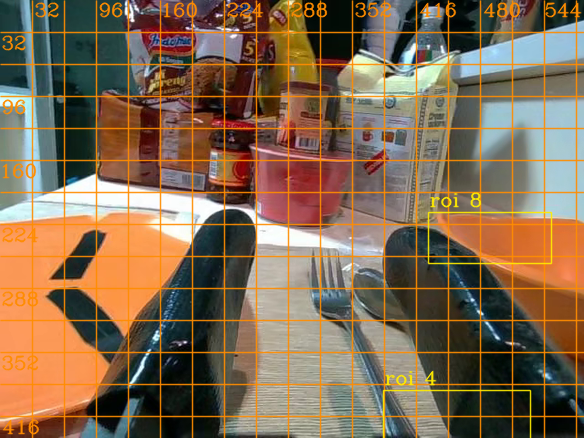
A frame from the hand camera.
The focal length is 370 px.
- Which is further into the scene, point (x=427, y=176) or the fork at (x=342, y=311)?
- That's point (x=427, y=176).
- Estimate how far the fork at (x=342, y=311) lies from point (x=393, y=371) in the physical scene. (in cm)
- It comes to 5.5cm.
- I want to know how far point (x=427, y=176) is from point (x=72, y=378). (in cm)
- Roughly 46.3cm.
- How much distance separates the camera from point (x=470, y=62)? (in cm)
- It's roughly 52.8cm from the lens.
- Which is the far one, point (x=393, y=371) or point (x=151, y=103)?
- The farther one is point (x=151, y=103).
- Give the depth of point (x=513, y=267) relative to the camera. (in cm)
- Point (x=513, y=267) sits about 20.4cm away.
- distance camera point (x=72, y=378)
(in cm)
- I'd say 15.5cm.
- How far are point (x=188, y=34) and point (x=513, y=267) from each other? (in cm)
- Straight line: 48.2cm.
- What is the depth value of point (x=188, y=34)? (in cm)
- That's 49.8cm.
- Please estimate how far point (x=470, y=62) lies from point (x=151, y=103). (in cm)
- About 46.0cm apart.
